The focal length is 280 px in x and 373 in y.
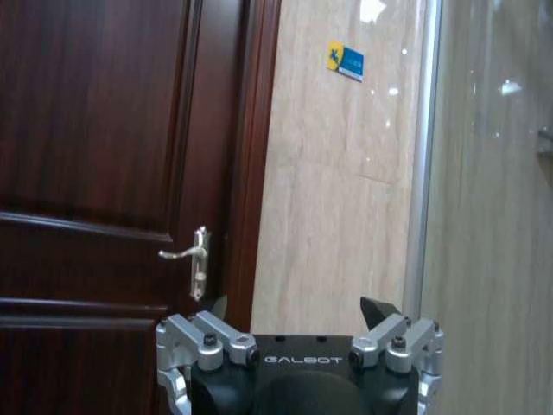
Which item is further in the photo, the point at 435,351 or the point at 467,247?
the point at 467,247

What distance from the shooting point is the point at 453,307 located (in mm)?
909

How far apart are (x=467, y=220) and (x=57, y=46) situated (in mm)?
1197

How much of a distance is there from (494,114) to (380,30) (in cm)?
51.1

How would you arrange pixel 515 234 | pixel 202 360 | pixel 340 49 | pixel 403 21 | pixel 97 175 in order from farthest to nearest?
pixel 515 234, pixel 403 21, pixel 340 49, pixel 97 175, pixel 202 360

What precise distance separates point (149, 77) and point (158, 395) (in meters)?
0.582

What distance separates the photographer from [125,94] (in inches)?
26.49

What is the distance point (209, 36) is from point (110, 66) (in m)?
0.246

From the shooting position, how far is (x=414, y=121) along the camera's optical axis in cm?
87.3

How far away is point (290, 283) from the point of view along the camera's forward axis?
717 millimetres

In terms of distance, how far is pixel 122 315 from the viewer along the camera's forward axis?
2.176 ft

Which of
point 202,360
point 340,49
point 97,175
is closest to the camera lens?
point 202,360

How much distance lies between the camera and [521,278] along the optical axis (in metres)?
1.056

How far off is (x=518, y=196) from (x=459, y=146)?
1.172ft

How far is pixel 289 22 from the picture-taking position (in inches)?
28.51

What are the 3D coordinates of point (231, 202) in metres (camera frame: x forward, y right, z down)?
(0.682, -0.116, -0.017)

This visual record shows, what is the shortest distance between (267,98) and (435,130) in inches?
21.35

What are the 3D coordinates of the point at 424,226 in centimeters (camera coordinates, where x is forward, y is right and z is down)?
(83.9, 43.4, 3.1)

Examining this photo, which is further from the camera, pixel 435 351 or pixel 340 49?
pixel 340 49

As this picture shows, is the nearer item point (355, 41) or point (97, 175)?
point (97, 175)

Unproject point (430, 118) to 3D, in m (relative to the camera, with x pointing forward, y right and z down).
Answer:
(0.861, 0.464, -0.217)

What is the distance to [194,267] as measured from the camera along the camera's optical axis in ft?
2.340

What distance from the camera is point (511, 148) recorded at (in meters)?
1.034
